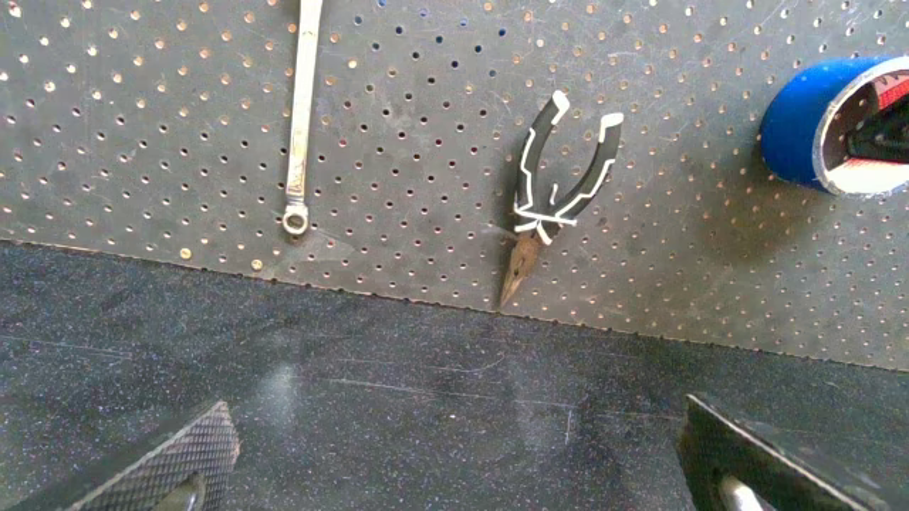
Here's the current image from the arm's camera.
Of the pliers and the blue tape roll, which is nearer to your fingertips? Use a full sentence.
Looking at the pliers and the blue tape roll, the one closer to the robot's fingers is the pliers.
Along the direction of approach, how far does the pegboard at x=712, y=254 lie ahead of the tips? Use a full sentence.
Counting only the direction the gripper points, the pegboard is ahead of the jaw tips by 28.1 centimeters.
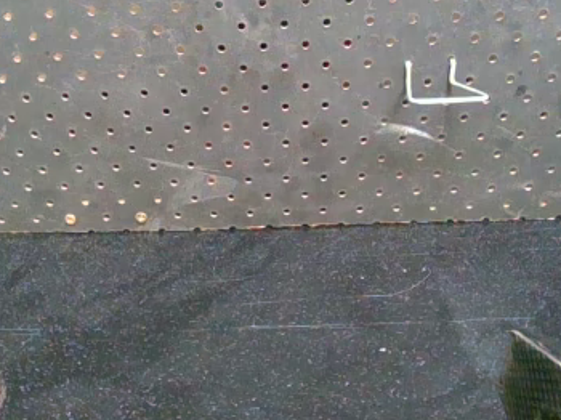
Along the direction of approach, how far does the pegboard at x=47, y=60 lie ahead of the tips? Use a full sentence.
Counting only the direction the gripper points, the pegboard is ahead of the jaw tips by 25.0 centimeters.
